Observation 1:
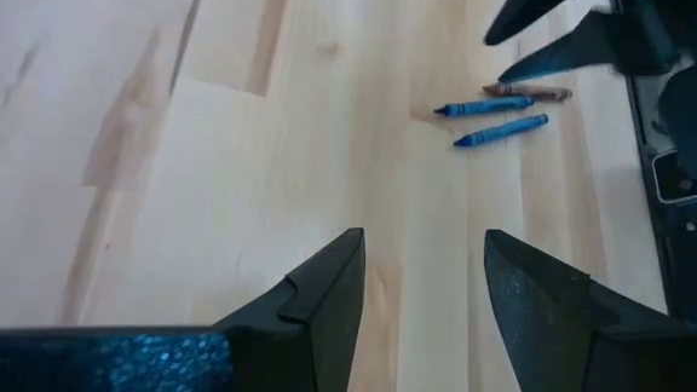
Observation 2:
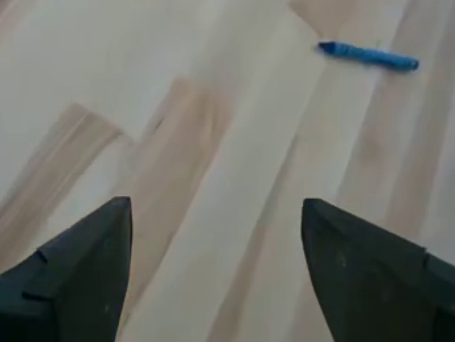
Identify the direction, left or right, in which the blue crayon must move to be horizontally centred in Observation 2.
left
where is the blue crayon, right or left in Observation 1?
right
